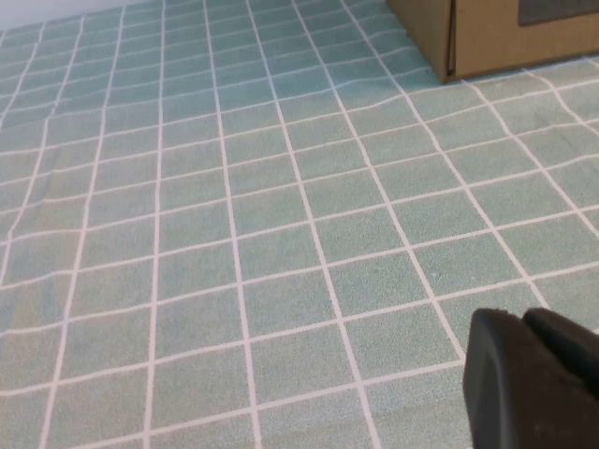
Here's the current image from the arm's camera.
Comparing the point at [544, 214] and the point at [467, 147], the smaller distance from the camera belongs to the point at [544, 214].
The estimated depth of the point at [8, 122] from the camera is 19 inches.
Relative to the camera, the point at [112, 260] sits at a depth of 13 inches.
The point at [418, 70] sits 18 inches from the camera.
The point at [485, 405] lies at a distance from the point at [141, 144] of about 15 inches.
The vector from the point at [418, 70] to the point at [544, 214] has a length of 7 inches.
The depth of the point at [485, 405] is 4 inches.
